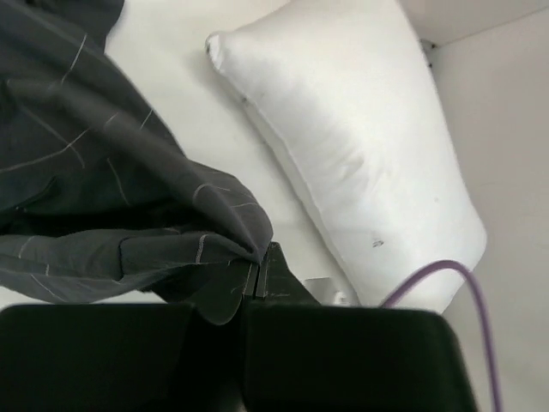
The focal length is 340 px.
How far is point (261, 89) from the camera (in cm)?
40.4
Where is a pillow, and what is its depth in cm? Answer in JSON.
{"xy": [328, 76], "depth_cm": 40.7}
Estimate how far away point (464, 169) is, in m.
0.806
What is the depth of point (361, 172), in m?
0.441
